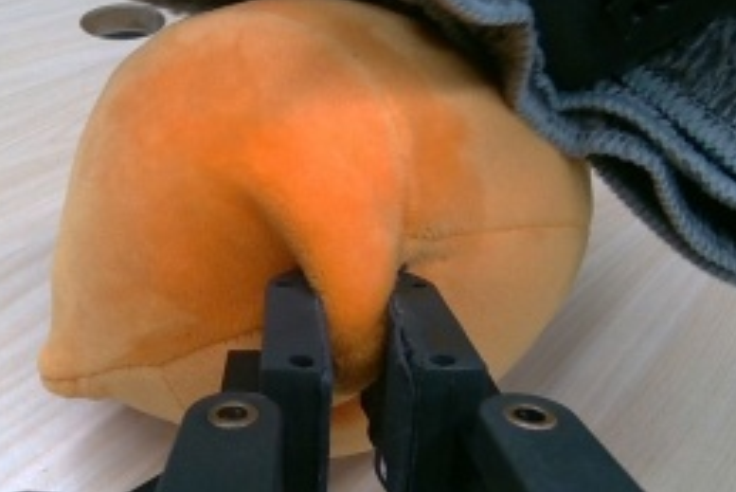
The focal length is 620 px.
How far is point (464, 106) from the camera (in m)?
0.099
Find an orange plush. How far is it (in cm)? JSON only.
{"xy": [302, 140], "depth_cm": 8.9}
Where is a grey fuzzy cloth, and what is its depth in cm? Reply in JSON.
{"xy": [711, 135], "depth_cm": 11.0}
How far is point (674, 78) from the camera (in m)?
0.114
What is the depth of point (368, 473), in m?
0.178
